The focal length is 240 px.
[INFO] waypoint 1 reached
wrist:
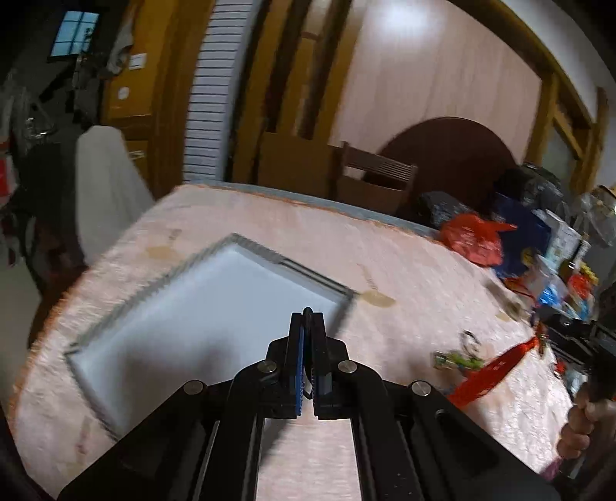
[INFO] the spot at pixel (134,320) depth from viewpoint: 0.23 m
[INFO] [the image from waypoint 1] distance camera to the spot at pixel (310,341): 0.11 m
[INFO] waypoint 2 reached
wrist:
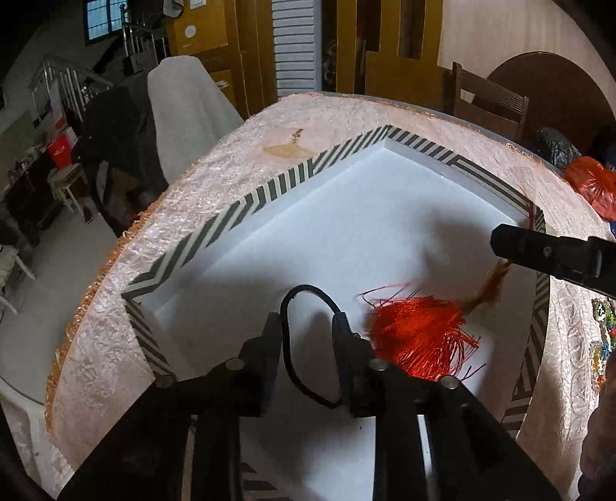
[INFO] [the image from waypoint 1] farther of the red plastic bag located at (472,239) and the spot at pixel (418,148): the spot at pixel (418,148)
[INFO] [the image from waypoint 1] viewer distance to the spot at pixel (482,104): 0.91 m
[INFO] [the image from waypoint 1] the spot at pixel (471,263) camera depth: 0.59 m
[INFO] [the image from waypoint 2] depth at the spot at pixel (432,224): 0.19 m
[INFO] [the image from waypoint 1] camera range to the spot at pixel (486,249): 0.59 m
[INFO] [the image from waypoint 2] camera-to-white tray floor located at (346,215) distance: 0.20 m
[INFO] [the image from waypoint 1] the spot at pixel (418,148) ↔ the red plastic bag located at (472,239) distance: 0.70 m
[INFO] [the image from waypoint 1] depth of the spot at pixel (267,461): 0.16 m
